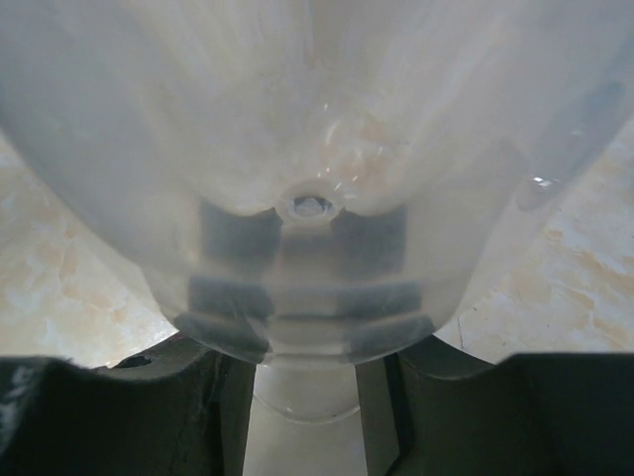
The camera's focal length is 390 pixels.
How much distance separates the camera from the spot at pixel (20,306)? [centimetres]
The camera is 17.9 cm from the spot at pixel (20,306).

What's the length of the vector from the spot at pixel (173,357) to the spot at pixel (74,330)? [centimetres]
It comes to 12.2 cm.

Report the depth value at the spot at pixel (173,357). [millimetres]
It's roughly 82 mm from the lens.

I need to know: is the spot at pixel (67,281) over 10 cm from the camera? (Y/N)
Y

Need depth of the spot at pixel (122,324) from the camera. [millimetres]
It's 175 mm away.

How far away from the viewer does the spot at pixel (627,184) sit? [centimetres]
21.4 cm from the camera.

